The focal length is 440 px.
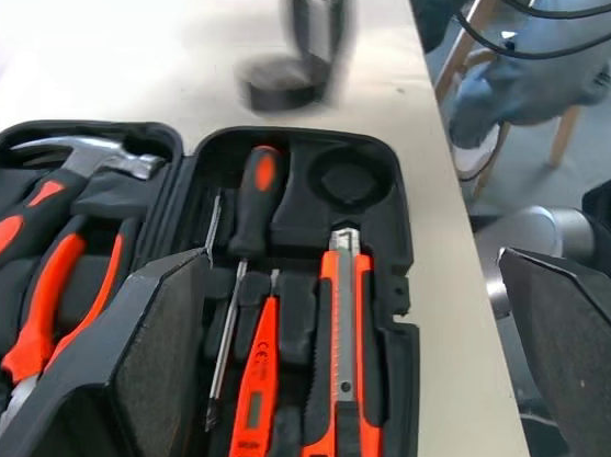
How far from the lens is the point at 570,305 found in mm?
74

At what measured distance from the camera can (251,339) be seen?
0.22m

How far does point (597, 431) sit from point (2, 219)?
29.4cm

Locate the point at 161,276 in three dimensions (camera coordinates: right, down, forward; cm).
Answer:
(-2.5, 0.9, 7.8)

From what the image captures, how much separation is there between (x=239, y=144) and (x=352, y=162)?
0.08 meters

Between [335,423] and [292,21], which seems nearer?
[335,423]

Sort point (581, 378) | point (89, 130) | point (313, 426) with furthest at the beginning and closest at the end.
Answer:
point (89, 130) > point (313, 426) > point (581, 378)

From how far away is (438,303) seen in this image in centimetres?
24.1

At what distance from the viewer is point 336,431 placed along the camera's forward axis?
0.630 feet

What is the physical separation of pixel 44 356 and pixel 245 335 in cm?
9.5

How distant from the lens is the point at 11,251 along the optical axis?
9.56 inches

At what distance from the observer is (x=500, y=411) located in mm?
208

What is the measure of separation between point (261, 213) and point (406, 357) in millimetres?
113

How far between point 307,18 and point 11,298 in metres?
0.21

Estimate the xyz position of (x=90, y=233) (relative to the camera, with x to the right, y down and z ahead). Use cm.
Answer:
(-12.7, 0.3, 26.2)

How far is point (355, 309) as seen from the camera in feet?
0.74

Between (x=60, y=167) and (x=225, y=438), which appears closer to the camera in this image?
(x=225, y=438)

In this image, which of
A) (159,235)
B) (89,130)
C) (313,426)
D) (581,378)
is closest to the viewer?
(581,378)

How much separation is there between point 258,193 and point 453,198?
127 millimetres

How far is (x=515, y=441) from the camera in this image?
20.1 centimetres

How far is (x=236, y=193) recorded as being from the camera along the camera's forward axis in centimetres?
27.1

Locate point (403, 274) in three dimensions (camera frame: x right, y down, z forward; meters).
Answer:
(0.054, 0.026, 0.240)

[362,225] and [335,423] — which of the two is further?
[362,225]
